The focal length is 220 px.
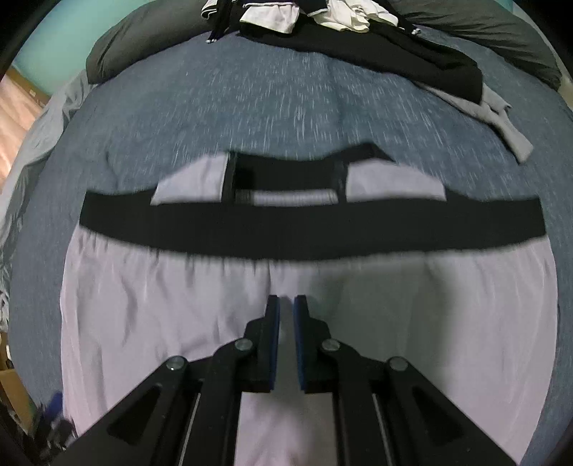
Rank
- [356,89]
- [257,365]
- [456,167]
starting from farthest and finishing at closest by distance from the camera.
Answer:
[356,89]
[456,167]
[257,365]

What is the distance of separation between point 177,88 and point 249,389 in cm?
43.3

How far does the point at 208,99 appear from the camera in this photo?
0.247 m

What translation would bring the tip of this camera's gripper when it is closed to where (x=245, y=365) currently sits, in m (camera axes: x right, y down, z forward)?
(-0.017, 0.010, -0.053)

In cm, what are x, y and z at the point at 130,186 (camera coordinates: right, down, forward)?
(-19.5, -7.3, 22.2)

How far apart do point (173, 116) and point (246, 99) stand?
0.116 metres

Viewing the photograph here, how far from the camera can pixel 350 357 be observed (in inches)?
2.89

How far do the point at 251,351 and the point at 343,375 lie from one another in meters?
0.037

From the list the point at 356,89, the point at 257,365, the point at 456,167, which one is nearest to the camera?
the point at 257,365

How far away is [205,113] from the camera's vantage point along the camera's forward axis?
0.776ft

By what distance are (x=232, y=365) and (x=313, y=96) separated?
26.5 centimetres

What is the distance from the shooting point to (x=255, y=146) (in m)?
0.203

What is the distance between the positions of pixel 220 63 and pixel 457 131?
39.1 cm

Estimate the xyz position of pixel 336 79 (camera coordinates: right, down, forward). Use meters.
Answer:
(0.065, -0.213, 0.222)

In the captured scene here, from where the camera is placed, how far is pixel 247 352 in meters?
0.079

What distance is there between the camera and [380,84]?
0.691ft

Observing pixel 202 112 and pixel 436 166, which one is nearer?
pixel 436 166

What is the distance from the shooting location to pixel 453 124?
0.578 feet

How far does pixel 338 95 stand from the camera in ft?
0.692

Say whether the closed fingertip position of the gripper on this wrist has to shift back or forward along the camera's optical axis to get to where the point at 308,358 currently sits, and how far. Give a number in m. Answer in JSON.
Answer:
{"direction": "back", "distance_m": 0.051}

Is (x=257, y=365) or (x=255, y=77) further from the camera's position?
(x=255, y=77)

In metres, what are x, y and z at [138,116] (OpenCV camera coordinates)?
(-0.263, -0.229, 0.280)

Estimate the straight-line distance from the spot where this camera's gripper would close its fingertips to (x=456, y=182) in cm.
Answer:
19.1

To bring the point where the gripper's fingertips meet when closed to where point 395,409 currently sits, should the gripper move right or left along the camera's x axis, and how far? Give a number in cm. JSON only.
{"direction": "right", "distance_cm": 3.5}

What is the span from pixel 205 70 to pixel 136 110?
15.2 centimetres

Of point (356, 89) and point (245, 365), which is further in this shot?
point (356, 89)

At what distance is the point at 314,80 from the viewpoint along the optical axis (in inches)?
8.91
